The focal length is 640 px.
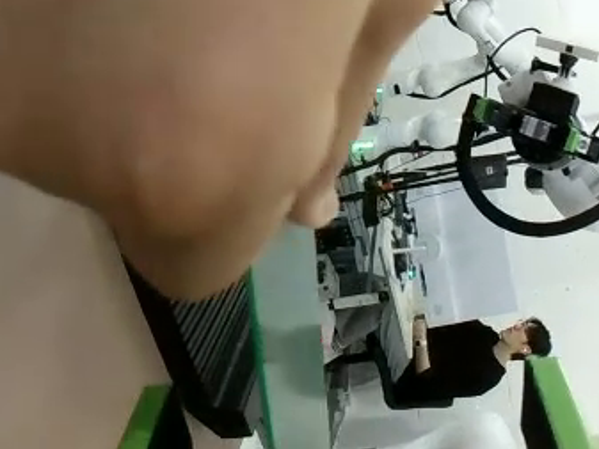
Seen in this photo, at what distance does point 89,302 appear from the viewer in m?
0.399

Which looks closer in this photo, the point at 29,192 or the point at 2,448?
the point at 2,448

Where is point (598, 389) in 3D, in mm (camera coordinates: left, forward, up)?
(-1929, 3792, -1090)

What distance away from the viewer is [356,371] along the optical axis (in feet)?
11.268

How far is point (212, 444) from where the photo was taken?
53.0 cm

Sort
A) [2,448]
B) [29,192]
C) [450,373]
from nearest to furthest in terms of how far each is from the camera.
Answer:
[2,448]
[29,192]
[450,373]

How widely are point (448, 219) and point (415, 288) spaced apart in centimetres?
34.4

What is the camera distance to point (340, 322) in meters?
3.023

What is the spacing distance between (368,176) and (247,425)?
2035 mm

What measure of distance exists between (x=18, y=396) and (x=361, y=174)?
2.188 m

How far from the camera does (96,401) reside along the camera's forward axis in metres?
0.386

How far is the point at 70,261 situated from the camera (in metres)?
0.385

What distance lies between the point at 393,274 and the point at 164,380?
212.3 centimetres

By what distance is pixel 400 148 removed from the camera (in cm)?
237.0

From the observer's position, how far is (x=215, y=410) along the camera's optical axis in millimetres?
500

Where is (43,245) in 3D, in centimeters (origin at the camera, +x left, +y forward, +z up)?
(15.2, 36.2, -1.3)

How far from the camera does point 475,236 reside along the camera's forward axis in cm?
251.8

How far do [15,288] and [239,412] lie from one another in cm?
23.5

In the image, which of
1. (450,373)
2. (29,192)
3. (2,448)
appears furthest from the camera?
(450,373)

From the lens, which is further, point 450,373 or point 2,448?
point 450,373

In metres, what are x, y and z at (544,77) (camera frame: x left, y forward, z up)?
(-0.286, 0.703, 0.172)

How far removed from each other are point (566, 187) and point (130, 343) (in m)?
0.571
